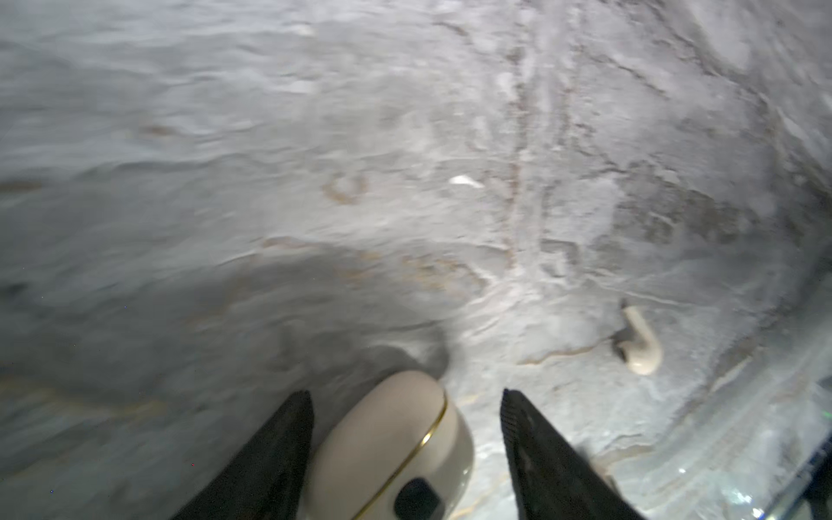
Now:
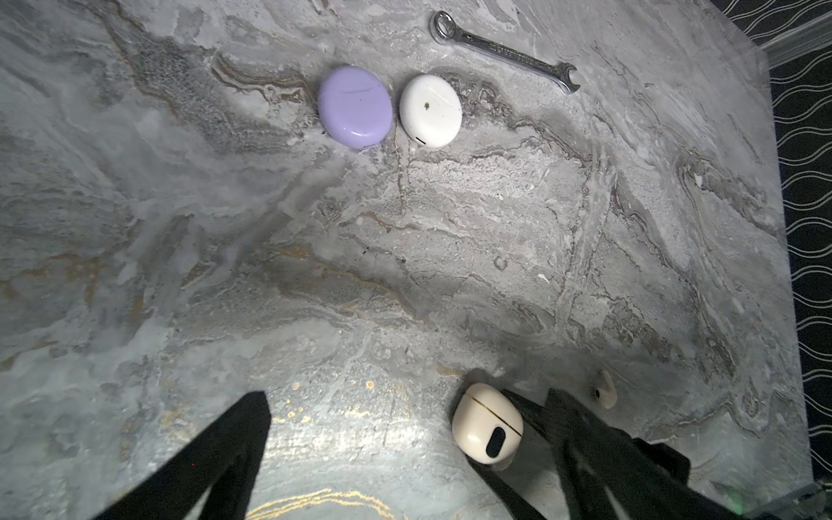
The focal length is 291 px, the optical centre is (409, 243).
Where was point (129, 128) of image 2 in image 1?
out of view
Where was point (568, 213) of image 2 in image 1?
[494, 24]
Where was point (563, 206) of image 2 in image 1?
[479, 11]
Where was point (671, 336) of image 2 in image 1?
[735, 194]
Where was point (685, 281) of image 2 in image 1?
[747, 92]
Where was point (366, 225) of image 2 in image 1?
out of view
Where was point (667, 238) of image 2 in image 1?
[708, 22]
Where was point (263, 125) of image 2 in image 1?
out of view
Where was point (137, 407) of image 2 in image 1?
out of view
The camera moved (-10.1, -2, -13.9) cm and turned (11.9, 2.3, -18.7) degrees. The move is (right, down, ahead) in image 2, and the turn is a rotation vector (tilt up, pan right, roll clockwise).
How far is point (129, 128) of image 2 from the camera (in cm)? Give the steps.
In image 1: out of view, so can't triangulate
Estimated depth: about 15.3 cm
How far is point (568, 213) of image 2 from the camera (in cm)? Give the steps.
In image 1: (494, 24)
Lens distortion: small, but non-square pixels can throw off triangulation
Estimated depth: about 28.7 cm
